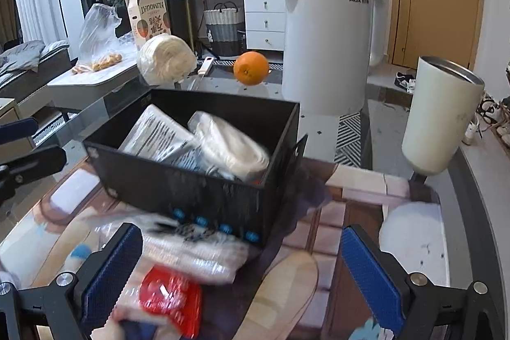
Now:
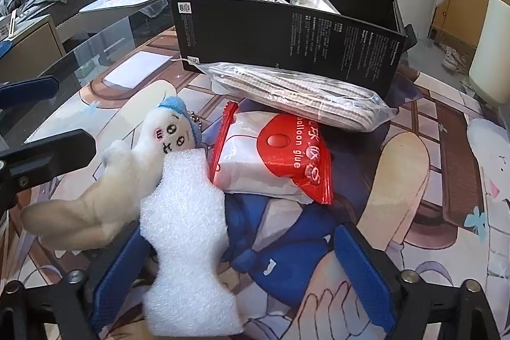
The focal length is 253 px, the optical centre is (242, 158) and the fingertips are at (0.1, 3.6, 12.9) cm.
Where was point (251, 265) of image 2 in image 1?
out of view
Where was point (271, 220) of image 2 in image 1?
out of view
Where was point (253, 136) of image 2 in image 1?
[139, 282]
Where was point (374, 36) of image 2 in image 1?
[235, 188]
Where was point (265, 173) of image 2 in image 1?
[144, 314]
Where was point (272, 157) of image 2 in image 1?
[149, 303]
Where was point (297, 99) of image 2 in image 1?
[164, 259]
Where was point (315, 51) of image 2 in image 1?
[192, 197]
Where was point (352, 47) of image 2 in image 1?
[219, 196]
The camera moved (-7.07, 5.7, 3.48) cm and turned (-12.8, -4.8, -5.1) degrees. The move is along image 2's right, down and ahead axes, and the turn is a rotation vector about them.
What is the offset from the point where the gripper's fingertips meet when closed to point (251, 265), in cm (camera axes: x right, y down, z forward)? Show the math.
In image 1: out of view, so can't triangulate
Estimated depth: about 11.3 cm
Right of the camera: about 0.5 cm
Down from the camera: about 5.1 cm
Offset = (right, down, depth) - fingertips = (0.5, 5.1, 11.3) - (0.1, 3.6, 12.9) = (0.4, 1.5, -1.6) cm
Would the fingertips close on that exact spot? yes
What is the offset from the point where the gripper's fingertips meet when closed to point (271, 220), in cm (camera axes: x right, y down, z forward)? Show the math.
In image 1: out of view, so can't triangulate
Estimated depth: about 12.8 cm
Right of the camera = (x - centre x) * depth / focal length = (271 - 242) * 12.8 / 253 = 1.5 cm
Down from the camera = (y - centre y) * depth / focal length = (220 - 158) * 12.8 / 253 = 3.1 cm
Offset = (right, down, depth) - fingertips = (1.5, 3.1, 12.8) - (0.1, 3.6, 12.9) = (1.4, -0.5, -0.1) cm
Would the fingertips close on that exact spot? yes
